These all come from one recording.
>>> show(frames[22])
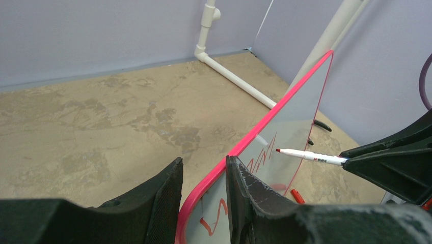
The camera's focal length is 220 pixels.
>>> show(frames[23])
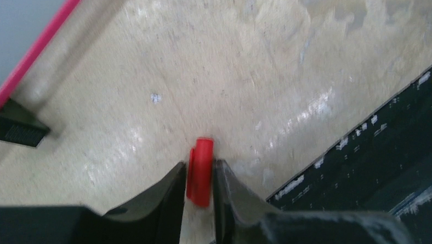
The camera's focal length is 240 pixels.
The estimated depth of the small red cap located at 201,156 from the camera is 14.4 cm.
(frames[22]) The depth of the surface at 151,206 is 7.4 cm.
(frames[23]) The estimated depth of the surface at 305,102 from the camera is 15.3 cm.
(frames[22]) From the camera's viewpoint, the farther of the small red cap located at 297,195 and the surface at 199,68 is the surface at 199,68.
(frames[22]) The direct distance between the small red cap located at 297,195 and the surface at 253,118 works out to 25.4 cm.
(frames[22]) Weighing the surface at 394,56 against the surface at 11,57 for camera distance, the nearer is the surface at 11,57.
